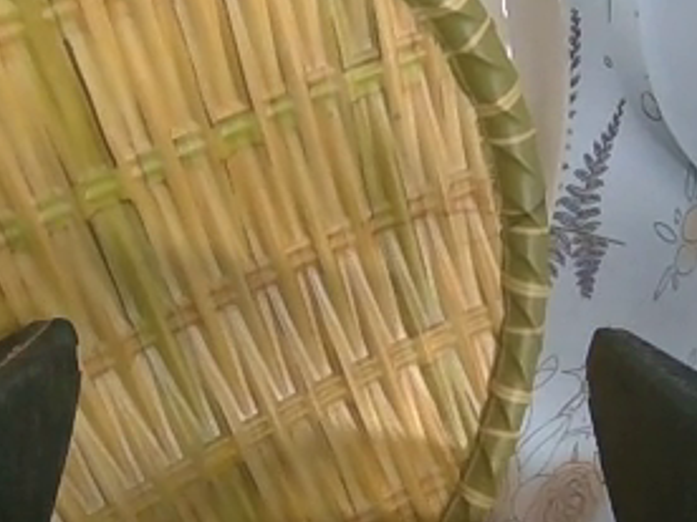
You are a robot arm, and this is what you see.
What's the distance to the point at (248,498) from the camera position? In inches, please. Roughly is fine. 7 in
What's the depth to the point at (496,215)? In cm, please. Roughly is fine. 18 cm
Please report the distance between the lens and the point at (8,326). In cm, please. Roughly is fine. 15 cm
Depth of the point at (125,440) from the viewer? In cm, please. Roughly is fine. 16 cm
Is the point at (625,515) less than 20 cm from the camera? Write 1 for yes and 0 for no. 1
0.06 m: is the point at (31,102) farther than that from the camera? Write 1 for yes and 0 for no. 1
